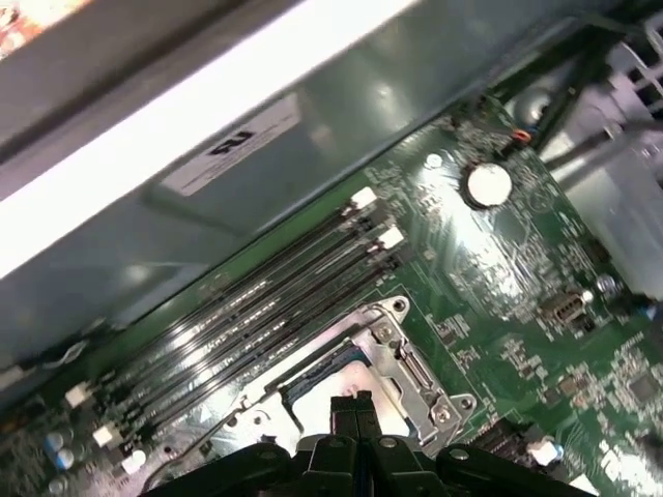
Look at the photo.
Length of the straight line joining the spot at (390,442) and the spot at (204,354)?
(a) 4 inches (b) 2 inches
a
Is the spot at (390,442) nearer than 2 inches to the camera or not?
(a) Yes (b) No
b
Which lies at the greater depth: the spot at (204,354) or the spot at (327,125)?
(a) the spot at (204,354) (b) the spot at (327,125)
a
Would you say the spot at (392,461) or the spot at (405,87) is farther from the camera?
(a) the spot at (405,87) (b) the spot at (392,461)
a
